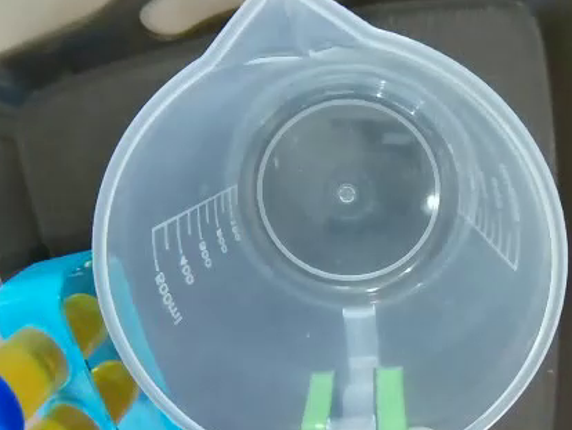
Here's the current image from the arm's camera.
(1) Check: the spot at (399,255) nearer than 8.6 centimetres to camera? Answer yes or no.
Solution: No.
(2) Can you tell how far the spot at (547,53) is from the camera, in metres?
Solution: Around 0.193 metres.
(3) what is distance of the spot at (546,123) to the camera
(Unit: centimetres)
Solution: Its depth is about 20.2 centimetres.
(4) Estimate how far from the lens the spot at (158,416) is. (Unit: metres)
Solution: Roughly 0.236 metres from the viewpoint.
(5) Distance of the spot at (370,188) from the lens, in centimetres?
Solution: 19.0 centimetres from the camera.
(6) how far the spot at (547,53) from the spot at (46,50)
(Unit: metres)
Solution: Straight line: 0.219 metres.
